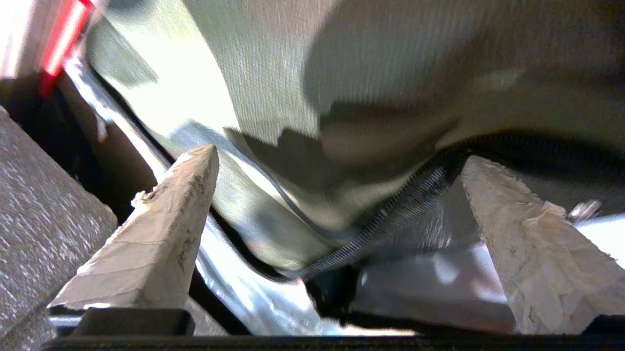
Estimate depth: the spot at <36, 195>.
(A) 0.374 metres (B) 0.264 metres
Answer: A
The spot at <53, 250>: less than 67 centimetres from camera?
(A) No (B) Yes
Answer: B
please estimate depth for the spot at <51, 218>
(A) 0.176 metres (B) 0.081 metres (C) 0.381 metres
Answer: C
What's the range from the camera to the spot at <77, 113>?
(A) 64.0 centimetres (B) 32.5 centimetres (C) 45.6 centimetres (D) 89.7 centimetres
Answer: C
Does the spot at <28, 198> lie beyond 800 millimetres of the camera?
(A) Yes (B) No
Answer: B
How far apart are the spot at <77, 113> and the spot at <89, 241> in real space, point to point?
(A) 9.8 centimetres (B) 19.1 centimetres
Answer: B
